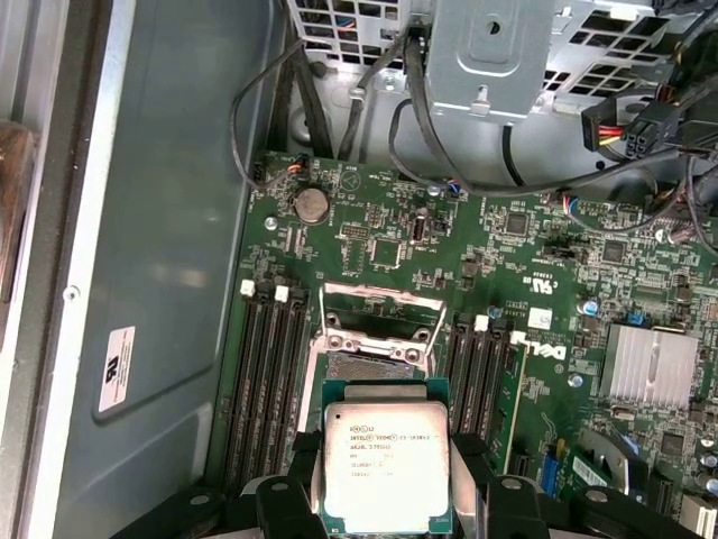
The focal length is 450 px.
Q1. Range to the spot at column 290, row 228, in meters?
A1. 0.272 m

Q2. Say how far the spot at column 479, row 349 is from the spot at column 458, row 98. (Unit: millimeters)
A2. 142 mm

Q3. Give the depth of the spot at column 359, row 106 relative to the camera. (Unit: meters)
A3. 0.284 m

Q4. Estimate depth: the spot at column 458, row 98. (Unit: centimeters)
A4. 18.5 cm

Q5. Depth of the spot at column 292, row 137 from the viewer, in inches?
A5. 11.3 in

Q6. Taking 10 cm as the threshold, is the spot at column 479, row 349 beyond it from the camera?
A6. yes

